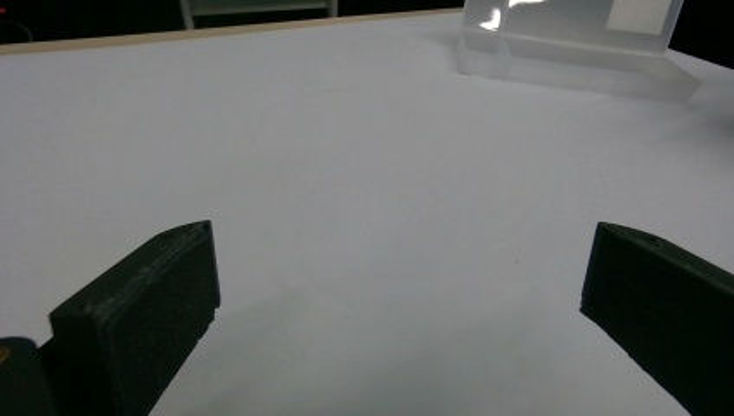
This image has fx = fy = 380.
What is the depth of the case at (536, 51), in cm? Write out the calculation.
Actual span ≈ 23.2 cm
Edge pixels: (457, 51), (667, 51)
Span in the image = 667 - 457 = 210 px
Distance from the camera = focal length · actual span / span in the image = 380 · 23.2 / 210 = 42.0 cm
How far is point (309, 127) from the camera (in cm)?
27.0
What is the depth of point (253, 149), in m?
0.245
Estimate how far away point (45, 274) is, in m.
0.163
